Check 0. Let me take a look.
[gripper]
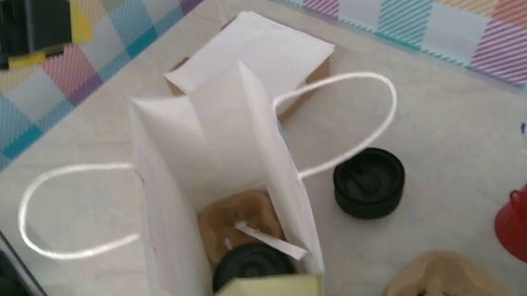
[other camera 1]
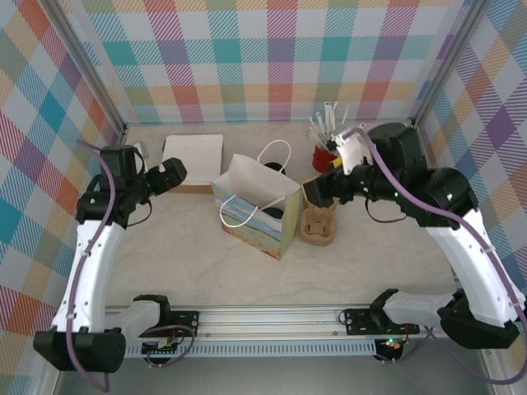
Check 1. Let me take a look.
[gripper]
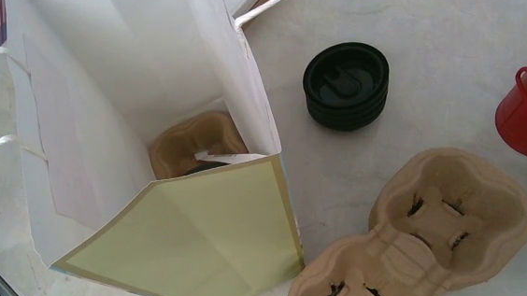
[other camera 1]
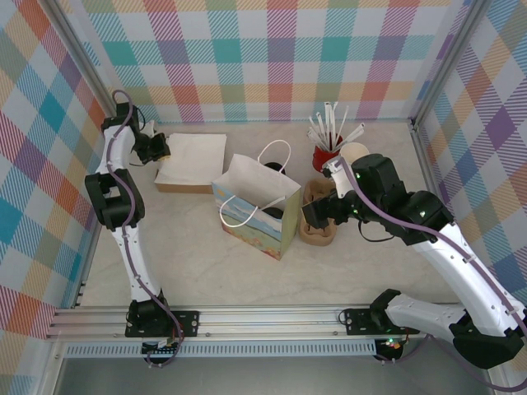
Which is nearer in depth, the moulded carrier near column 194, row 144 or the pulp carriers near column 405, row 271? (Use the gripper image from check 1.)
The pulp carriers.

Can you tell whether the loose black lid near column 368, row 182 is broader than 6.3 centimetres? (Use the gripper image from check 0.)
Yes.

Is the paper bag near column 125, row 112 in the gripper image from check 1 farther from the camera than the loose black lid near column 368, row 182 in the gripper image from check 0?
No.

